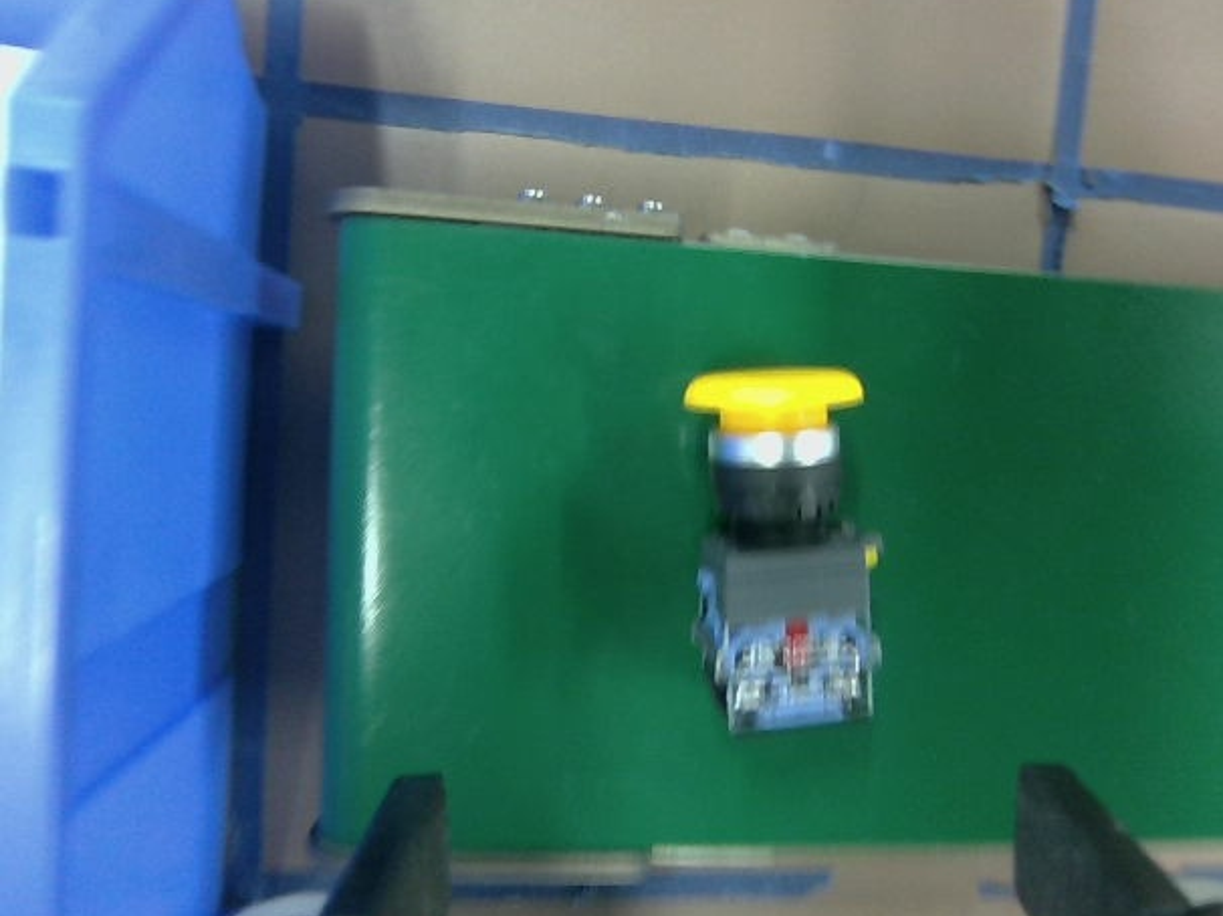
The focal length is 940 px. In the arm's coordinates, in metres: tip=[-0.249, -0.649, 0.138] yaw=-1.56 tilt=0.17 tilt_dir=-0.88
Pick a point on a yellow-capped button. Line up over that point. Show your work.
Yellow-capped button: at (755, 400)
Spot straight below the gripper: (669, 697)
Error right in the picture ≈ 0.020 m
Error up in the picture ≈ 0.070 m
Picture right, in the arm's axes = (cos(yaw), sin(yaw)) = (cos(-1.56), sin(-1.56)) = (0.011, -1.000)
Picture up, in the arm's axes = (-sin(yaw), cos(yaw)) = (1.000, 0.011)
Move = error right × picture right + error up × picture up = 0.020 × (0.011, -1.000) + 0.070 × (1.000, 0.011) = (0.070, -0.019) m
Goal = tip + move = (-0.249, -0.649) + (0.070, -0.019) = (-0.179, -0.668) m
Distance to move = √(0.070² + (-0.019)²) = 0.073 m
Lined up already (within 0.02 m)? 0.073 ≥ 0.02, so no
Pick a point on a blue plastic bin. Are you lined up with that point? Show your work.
Blue plastic bin: at (128, 259)
Spot straight below the gripper: (669, 697)
Error right in the picture ≈ -0.099 m
Error up in the picture ≈ 0.093 m
Picture right, in the arm's axes = (cos(yaw), sin(yaw)) = (cos(-1.56), sin(-1.56)) = (0.011, -1.000)
Picture up, in the arm's axes = (-sin(yaw), cos(yaw)) = (1.000, 0.011)
Move = error right × picture right + error up × picture up = -0.099 × (0.011, -1.000) + 0.093 × (1.000, 0.011) = (0.092, 0.100) m
Goal = tip + move = (-0.249, -0.649) + (0.092, 0.100) = (-0.157, -0.549) m
Distance to move = √(0.092² + 0.100²) = 0.136 m
Lined up (within 0.02 m)? 0.136 ≥ 0.02, so no
